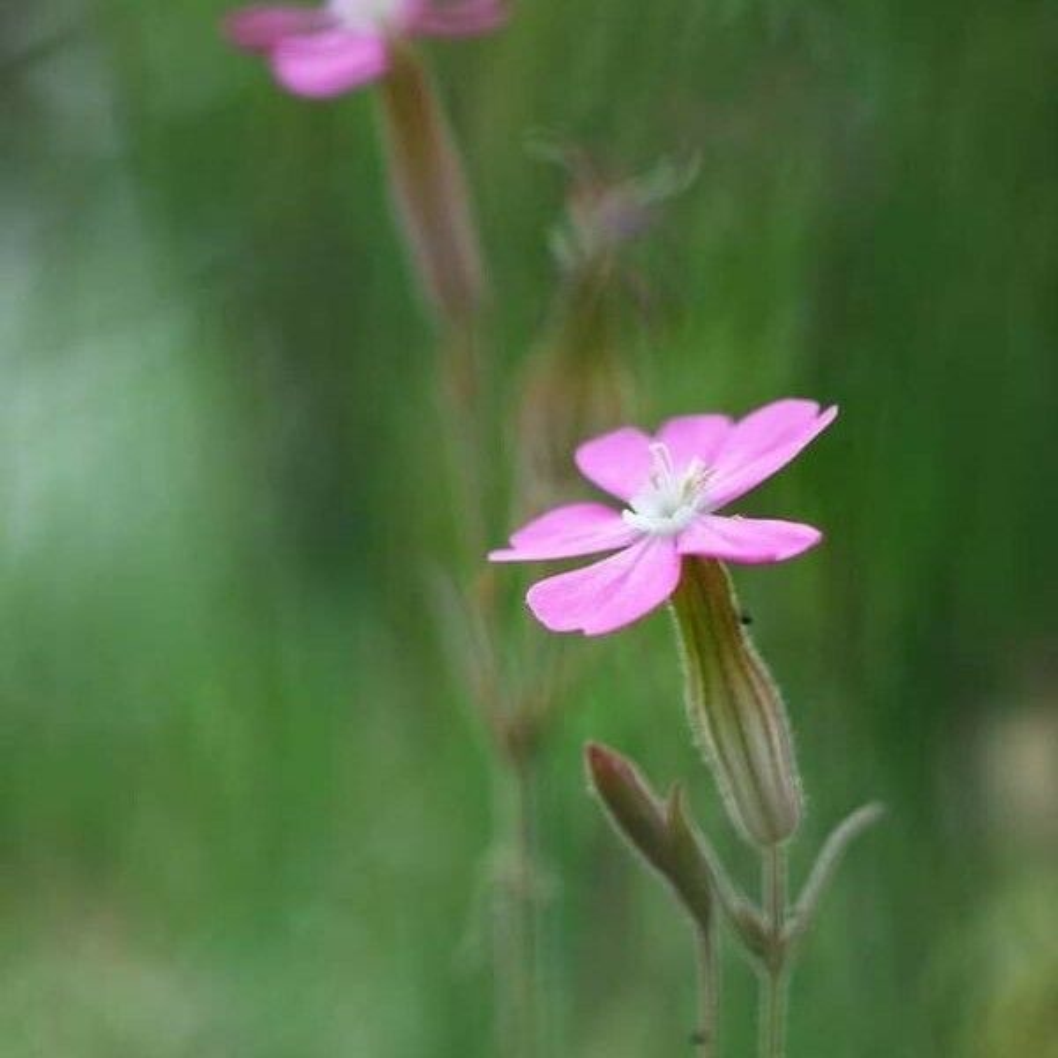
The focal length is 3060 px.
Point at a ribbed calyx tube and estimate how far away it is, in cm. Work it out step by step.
Position in the image: (736, 707)
Opposite edges: (690, 559), (778, 841)
Size in the image = √((778 - 690)² + (841 - 559)²) = 295 px
True size ≈ 1.4 cm
Distance from the camera = focal length · true size / size in the image = 3060 · 1.4 / 295 = 14.5 cm
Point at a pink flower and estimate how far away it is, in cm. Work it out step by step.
Position in the image: (665, 512)
Opposite edges: (528, 596), (834, 409)
Size in the image = √((834 - 528)² + (596 - 409)²) = 359 px
True size ≈ 1.7 cm
Distance from the camera = focal length · true size / size in the image = 3060 · 1.7 / 359 = 14.5 cm
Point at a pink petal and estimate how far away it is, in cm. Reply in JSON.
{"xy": [609, 589], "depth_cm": 13.8}
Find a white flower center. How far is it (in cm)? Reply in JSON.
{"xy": [669, 496], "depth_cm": 14.9}
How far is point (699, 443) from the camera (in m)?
0.157
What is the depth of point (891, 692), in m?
0.197
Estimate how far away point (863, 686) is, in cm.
19.6
